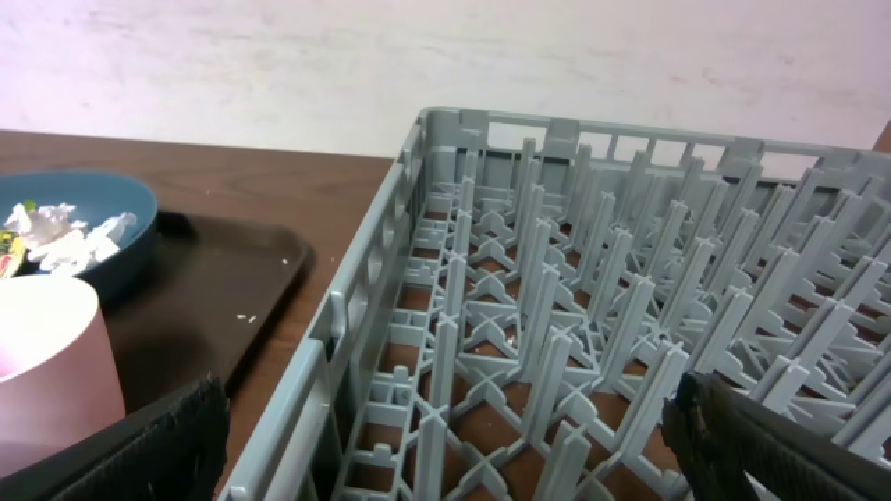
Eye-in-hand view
[request] For the dark blue plate near x=106, y=194 to come early in a sideways sweep across the picture, which side should the sweep start on, left or right?
[reply] Left
[request] Suppose a robot must pull the dark blue plate near x=106, y=194, not push it, so it ends up further off-centre in the image. Which side of the dark blue plate near x=106, y=194 should the gripper hold, right or left?
[reply] Left
